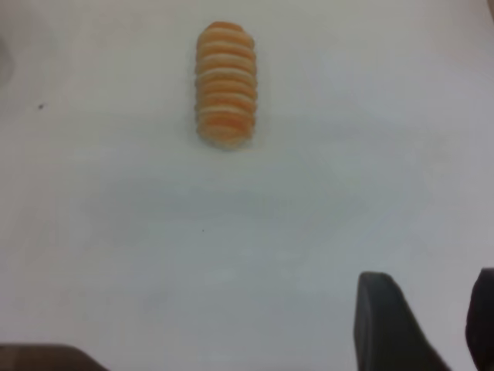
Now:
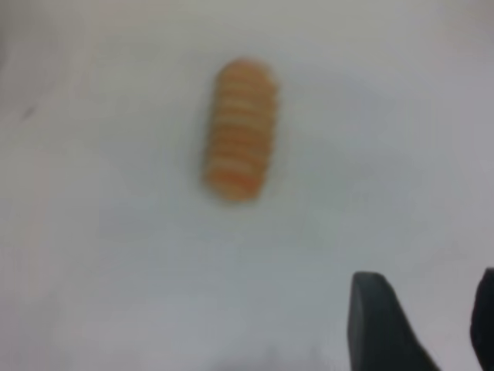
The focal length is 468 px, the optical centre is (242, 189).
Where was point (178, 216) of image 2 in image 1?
[183, 167]
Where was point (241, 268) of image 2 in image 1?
[246, 201]
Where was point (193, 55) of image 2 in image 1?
[174, 31]
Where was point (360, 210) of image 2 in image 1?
[348, 136]
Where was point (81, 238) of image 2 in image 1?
[99, 197]
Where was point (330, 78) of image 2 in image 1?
[302, 30]
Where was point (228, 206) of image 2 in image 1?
[226, 152]
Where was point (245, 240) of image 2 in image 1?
[247, 177]
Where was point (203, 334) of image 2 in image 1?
[221, 260]
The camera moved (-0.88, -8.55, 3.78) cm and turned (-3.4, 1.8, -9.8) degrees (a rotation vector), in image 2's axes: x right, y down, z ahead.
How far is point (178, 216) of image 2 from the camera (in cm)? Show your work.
Same point in image 1: (183, 167)
Lens distortion: small
Corrected for the turn = (183, 167) rotated by (3.4, -1.8, 9.8) degrees = (175, 128)
Parallax in y = 128 - 216 = -88 px
Pixels from centre = 128 - 189 = -61 px
Depth = (focal length · move down - pixels from centre · move ahead) / parallax = (468 · (-8.55) - (-61) · 3.78) / (-88) = (-4001.4 - (-230.58)) / (-88) = -3770.82 / (-88) = 42.9 cm
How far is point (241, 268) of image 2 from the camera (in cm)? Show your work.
Same point in image 1: (246, 201)
Lens distortion: small
Corrected for the turn = (246, 201) rotated by (3.4, -1.8, 9.8) degrees = (232, 173)
Parallax in y = 173 - 268 = -95 px
Pixels from centre = 173 - 189 = -16 px
Depth = (focal length · move down - pixels from centre · move ahead) / parallax = (468 · (-8.55) - (-16) · 3.78) / (-95) = (-4001.4 - (-60.48)) / (-95) = -3940.92 / (-95) = 41.5 cm
